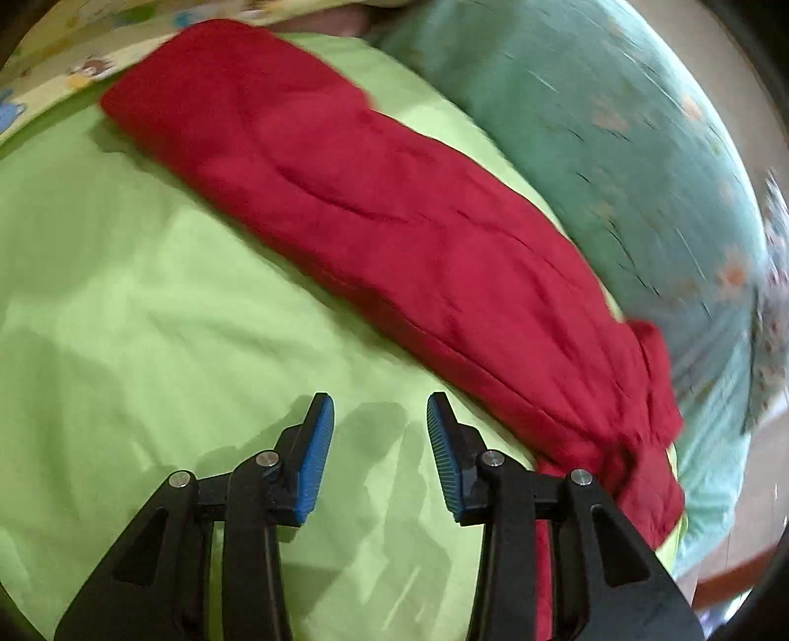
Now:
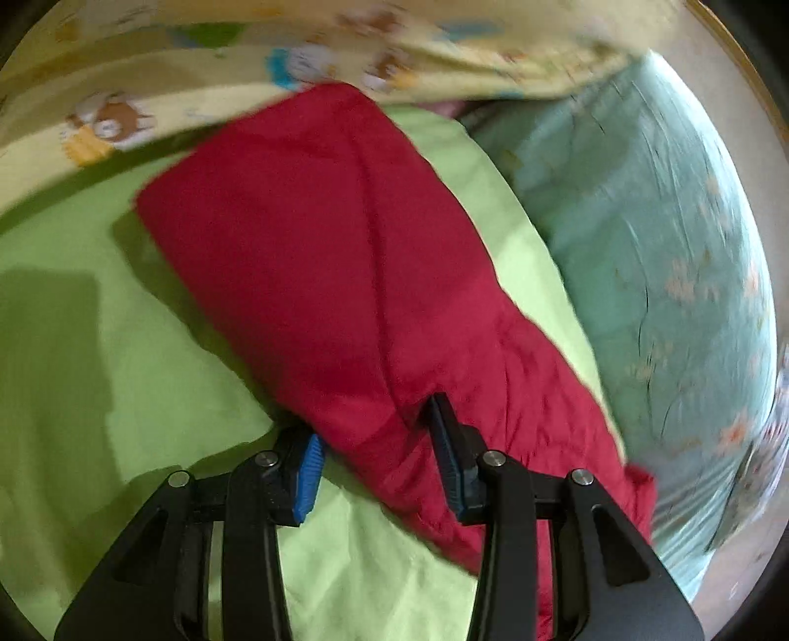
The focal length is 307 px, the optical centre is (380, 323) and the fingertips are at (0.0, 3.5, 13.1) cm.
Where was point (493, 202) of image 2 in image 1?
[397, 84]
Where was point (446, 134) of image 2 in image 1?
[343, 46]
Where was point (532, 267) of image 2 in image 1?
[448, 125]
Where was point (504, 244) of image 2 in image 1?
[410, 109]
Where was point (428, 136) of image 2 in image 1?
[324, 47]
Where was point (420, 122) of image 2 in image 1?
[315, 40]
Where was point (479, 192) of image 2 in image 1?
[379, 77]
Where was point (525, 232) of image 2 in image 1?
[435, 103]
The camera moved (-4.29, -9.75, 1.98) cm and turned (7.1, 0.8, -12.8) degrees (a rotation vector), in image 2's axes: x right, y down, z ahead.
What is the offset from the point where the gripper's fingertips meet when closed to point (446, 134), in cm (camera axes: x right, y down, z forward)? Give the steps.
Match in image 1: (343, 46)
Lens distortion: large, but it has little effect on this depth
With the camera's turn undone = (343, 46) rotated by (-7.1, -0.8, 12.8) degrees = (395, 107)
Parallax in x = 395 − 446 = -51 px
Pixels from centre = 395 − 380 = 15 px
Depth = (focal length × move right − pixels from centre × move ahead) ÷ parallax = (307 × (-4.29) − 15 × 1.98) ÷ (-51) = (-1317.03 − 29.7) ÷ (-51) = -1346.73 ÷ (-51) = 26.4 cm
Right of the camera ≈ 6.8 cm
Down from the camera ≈ -19.2 cm
From the fingertips = (right, down, depth) − fingertips = (6.8, -19.2, 26.4) − (0.0, 3.5, 13.1) = (6.8, -22.7, 13.3) cm
If I closed now, would that point be between the fingertips? no
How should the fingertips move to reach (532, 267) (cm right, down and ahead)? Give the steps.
Match in image 1: (448, 125)
Lens distortion: too large to triangulate
Estimated depth ≈ 27.9 cm
Right of the camera ≈ 15.4 cm
Down from the camera ≈ -5.7 cm
From the fingertips = (right, down, depth) − fingertips = (15.4, -5.7, 27.9) − (0.0, 3.5, 13.1) = (15.4, -9.2, 14.8) cm
If I closed now, would that point be between the fingertips? no
